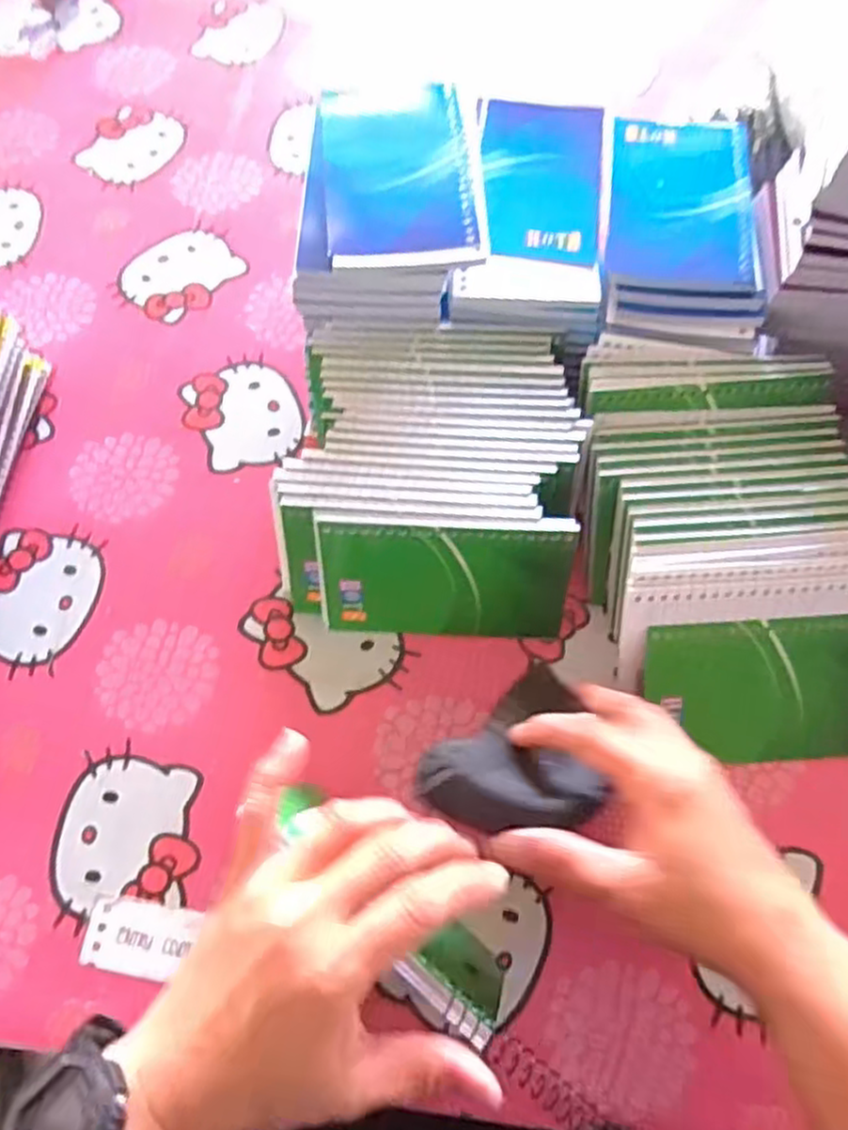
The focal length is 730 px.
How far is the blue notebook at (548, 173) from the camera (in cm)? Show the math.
Opposite edges: (541, 104), (541, 262)
Physical size ≈ 9.3 cm
Size in pixels = 262 - 104 = 158 px
Depth = focal length * physical size / size in pixels = 730 * 9.3 / 158 = 43.0 cm
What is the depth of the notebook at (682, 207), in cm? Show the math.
Opposite edges: (685, 123), (684, 292)
Physical size ≈ 9.7 cm
Size in pixels = sqrt((685 - 684)^2 + (292 - 123)^2) = 169 px
Depth = focal length * physical size / size in pixels = 730 * 9.7 / 169 = 41.9 cm
